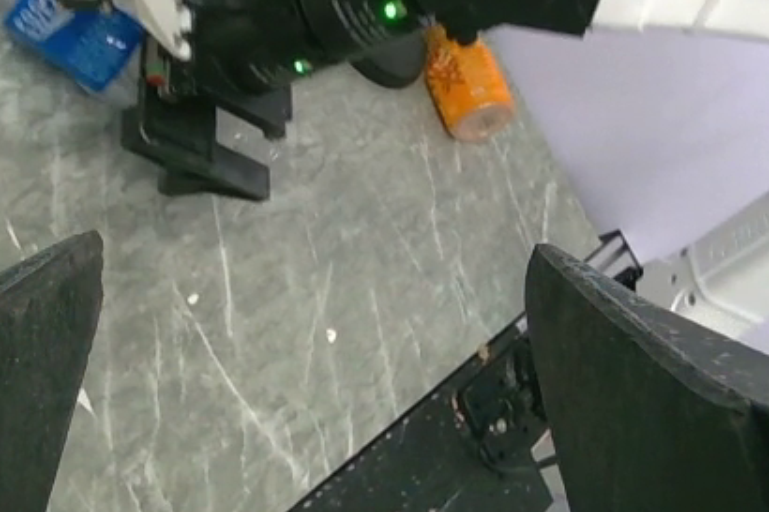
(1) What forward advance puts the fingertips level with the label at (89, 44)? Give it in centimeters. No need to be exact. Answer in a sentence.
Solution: The axial distance from the jaws to the label at (89, 44) is 23 cm.
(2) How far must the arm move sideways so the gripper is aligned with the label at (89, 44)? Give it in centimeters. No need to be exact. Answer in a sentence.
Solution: With respect to the gripper tips, the lateral displacement of the label at (89, 44) is 14 cm to the left.
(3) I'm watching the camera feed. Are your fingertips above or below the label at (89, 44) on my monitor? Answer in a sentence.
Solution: In the picture, the fingertips are below the label at (89, 44).
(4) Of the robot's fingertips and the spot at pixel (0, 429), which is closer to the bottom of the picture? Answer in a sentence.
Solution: The spot at pixel (0, 429) is nearer the bottom of the picture than the robot's fingertips.
